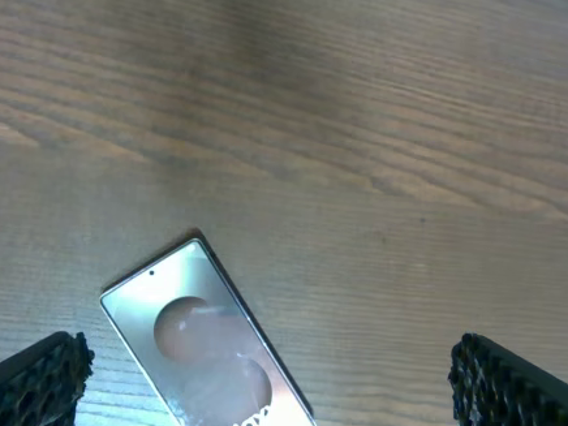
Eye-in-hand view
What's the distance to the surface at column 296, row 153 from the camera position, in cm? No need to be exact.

32 centimeters

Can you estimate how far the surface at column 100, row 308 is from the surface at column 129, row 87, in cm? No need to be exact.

15 centimeters

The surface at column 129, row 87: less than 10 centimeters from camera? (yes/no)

No

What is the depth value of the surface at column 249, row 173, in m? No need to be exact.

0.31 meters

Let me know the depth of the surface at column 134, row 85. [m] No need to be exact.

0.29 meters

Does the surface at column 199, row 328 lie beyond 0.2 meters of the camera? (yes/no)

Yes

